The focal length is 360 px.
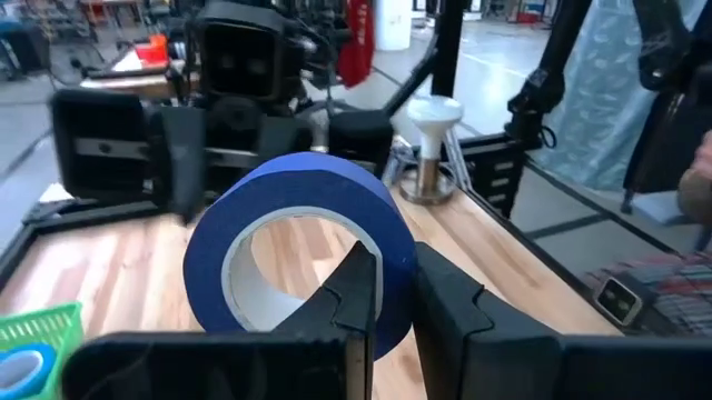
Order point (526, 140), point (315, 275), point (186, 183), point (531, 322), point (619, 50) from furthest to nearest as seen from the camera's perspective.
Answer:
point (619, 50) → point (526, 140) → point (315, 275) → point (186, 183) → point (531, 322)

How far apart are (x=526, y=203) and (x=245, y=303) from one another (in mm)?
2714

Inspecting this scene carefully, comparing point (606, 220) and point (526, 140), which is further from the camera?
point (606, 220)

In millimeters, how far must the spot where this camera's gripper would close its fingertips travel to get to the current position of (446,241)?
485

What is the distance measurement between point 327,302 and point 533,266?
0.53 metres

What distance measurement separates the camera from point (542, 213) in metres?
2.41

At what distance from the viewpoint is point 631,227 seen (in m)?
2.23

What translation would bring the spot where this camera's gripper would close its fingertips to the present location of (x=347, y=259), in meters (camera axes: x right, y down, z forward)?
(-0.013, -0.005, -0.018)

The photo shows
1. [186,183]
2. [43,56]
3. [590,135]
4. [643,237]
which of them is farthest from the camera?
[43,56]

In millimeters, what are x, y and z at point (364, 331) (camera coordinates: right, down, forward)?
(1, 21, 61)

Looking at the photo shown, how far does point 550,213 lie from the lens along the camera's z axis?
2.41m

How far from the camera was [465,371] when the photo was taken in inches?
2.44

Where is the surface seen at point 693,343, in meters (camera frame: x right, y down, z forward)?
(0.033, 0.014, 0.035)

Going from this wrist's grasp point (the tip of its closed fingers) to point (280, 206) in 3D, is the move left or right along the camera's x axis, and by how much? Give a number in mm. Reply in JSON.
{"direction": "left", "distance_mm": 30}

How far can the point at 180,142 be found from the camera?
189mm

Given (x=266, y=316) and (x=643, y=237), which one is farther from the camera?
(x=643, y=237)

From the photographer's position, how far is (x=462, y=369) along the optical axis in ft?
0.21

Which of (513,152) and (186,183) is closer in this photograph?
(186,183)

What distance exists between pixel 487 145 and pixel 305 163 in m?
0.90

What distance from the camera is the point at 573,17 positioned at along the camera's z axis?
657mm

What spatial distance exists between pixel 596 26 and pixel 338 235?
2827mm

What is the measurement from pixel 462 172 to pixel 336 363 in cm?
72.0

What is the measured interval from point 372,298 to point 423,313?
0.02m

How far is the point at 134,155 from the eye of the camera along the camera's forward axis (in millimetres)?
204

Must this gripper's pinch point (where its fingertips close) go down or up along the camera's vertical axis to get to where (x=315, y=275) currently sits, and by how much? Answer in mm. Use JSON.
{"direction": "down", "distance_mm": 82}

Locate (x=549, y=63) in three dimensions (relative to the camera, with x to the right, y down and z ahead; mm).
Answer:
(400, -297, 753)

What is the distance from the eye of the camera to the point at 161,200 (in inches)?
7.97
